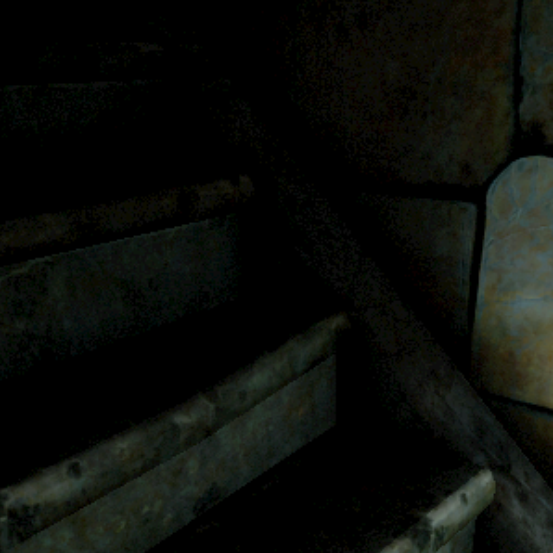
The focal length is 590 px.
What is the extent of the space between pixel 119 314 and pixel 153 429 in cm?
34

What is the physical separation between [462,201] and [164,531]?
97cm

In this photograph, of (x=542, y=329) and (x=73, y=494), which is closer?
(x=73, y=494)

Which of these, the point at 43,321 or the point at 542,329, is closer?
the point at 43,321

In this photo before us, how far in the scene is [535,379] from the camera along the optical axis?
1375 millimetres

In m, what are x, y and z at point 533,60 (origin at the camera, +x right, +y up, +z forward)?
(0.50, 0.40, 1.28)

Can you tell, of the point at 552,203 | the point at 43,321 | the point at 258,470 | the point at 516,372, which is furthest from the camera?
the point at 516,372

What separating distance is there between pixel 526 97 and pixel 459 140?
0.15 metres

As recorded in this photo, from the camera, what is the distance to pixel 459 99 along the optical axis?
1385 millimetres

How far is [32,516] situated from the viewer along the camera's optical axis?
2.48 feet

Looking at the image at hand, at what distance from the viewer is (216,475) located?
1.06 metres

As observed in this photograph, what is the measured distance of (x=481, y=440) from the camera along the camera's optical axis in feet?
4.29

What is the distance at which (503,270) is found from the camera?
4.53 ft

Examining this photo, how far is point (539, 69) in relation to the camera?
1.27 m

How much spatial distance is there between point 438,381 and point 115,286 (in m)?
0.75

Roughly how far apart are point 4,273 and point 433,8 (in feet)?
3.39

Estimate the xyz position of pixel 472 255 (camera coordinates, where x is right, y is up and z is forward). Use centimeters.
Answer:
(45, 3, 142)

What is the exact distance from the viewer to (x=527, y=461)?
4.42 ft

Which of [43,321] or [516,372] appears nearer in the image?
[43,321]

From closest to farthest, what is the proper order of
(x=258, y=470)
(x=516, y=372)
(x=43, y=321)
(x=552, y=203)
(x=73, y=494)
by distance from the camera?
(x=73, y=494)
(x=43, y=321)
(x=258, y=470)
(x=552, y=203)
(x=516, y=372)

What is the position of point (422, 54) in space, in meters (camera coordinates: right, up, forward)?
(0.31, 0.46, 1.42)

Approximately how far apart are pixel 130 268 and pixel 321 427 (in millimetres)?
546

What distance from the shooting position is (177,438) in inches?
37.4
